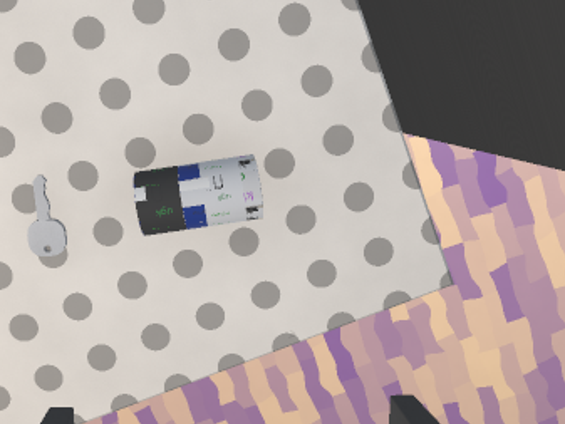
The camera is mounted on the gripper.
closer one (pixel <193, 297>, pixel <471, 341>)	Pixel <193, 297>.
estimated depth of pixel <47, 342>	29.2 centimeters.
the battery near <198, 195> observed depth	25.3 centimeters.
